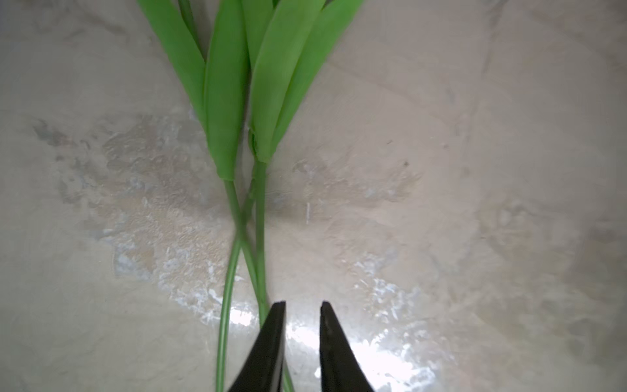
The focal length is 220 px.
Measured from the camera, point (47, 111) is 5 inches away.
Depth comparison of point (216, 78) and point (512, 225): the farther is point (512, 225).
By my estimate, point (529, 32) is 5 inches from the camera.
Along the camera's viewing axis, point (331, 116) is 5 inches out.
From the camera's viewpoint, the farther of point (109, 112) and point (524, 355) is point (524, 355).
From point (47, 111) to point (512, 225) it is 11 inches.
